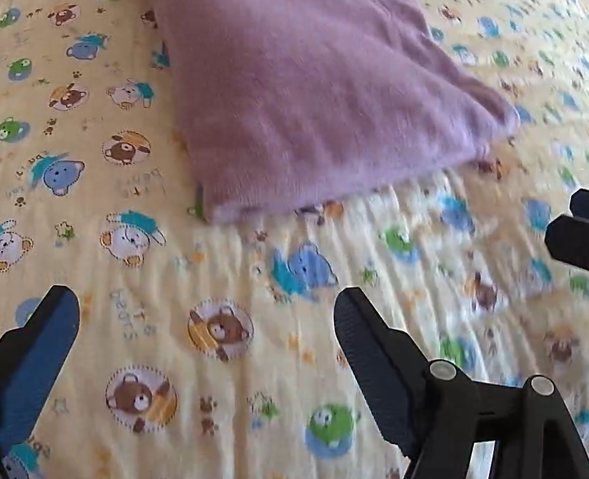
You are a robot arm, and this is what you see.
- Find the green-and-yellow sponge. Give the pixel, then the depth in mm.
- I don't see a green-and-yellow sponge.
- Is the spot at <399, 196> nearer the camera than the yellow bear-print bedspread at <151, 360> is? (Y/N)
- N
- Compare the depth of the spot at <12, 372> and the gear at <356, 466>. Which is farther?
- I don't see a gear.
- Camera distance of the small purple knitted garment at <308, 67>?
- 225 mm
